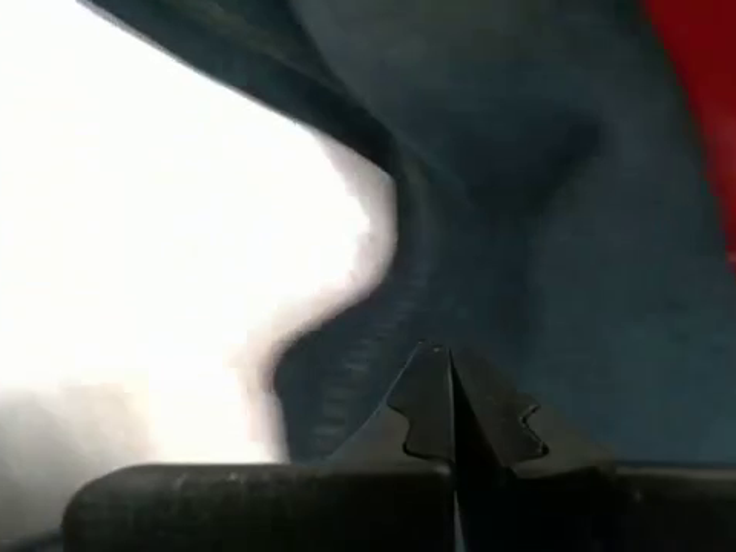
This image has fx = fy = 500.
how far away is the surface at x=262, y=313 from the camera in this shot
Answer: 271 millimetres
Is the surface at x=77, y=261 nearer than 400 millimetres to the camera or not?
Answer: yes
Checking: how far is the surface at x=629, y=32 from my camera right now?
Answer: 193 millimetres
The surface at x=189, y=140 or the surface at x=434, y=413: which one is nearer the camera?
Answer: the surface at x=434, y=413
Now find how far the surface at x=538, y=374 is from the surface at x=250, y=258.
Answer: 164 millimetres
